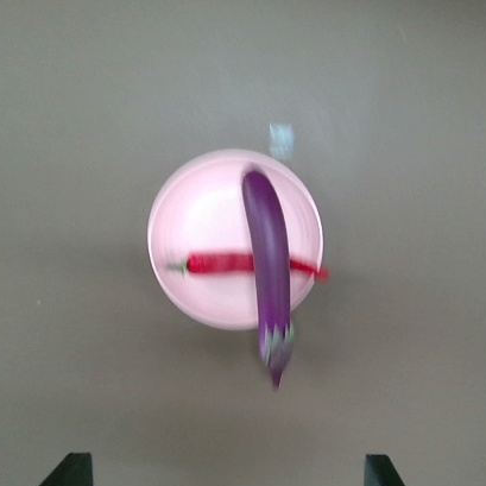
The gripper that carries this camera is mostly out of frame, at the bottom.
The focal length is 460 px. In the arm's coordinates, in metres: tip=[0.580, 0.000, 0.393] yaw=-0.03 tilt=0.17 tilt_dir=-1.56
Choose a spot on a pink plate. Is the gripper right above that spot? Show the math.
Pink plate: at (199, 210)
Where the gripper would land: (247, 258)
Offset right in the image ≈ -0.055 m
Offset up in the image ≈ 0.055 m
Image right, in the arm's axes = (cos(yaw), sin(yaw)) = (cos(-0.03), sin(-0.03)) = (1.000, -0.030)
Image up, in the arm's axes = (-sin(yaw), cos(yaw)) = (0.030, 1.000)
Move = offset right * image right + offset up * image up = -0.055 * (1.000, -0.030) + 0.055 * (0.030, 1.000) = (-0.053, 0.057) m
New position = tip + move = (0.580, 0.000) + (-0.053, 0.057) = (0.527, 0.057) m
Distance to move = sqrt((-0.053)^2 + 0.057^2) = 0.078 m
Lined up (within 0.02 m)? 0.078 >= 0.02, so no
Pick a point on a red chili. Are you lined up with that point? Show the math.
Red chili: at (227, 262)
Where the gripper would land: (247, 258)
Offset right in the image ≈ -0.024 m
Offset up in the image ≈ -0.003 m
Image right, in the arm's axes = (cos(yaw), sin(yaw)) = (cos(-0.03), sin(-0.03)) = (1.000, -0.030)
Image up, in the arm's axes = (-sin(yaw), cos(yaw)) = (0.030, 1.000)
Move = offset right * image right + offset up * image up = -0.024 * (1.000, -0.030) + (-0.003) * (0.030, 1.000) = (-0.024, -0.002) m
New position = tip + move = (0.580, 0.000) + (-0.024, -0.002) = (0.556, -0.002) m
Distance to move = sqrt((-0.024)^2 + (-0.002)^2) = 0.024 m
Lined up (within 0.02 m)? 0.024 >= 0.02, so no
